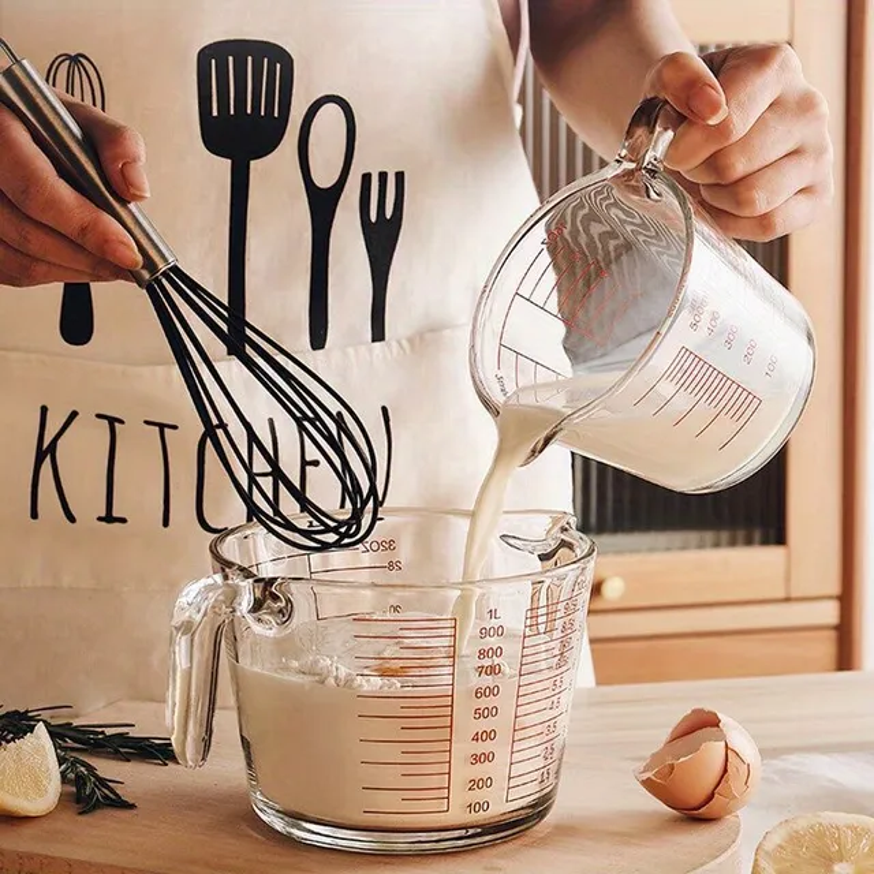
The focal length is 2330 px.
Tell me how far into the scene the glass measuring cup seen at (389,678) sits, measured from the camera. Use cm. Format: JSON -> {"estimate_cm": 95.3}
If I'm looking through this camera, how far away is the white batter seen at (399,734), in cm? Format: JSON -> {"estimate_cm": 95.3}
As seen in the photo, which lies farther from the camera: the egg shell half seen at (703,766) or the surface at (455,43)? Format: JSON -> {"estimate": "surface at (455,43)"}
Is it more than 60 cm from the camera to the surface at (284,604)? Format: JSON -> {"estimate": true}
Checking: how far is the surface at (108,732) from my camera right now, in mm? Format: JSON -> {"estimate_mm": 1091}
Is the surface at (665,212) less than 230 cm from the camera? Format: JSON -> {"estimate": true}
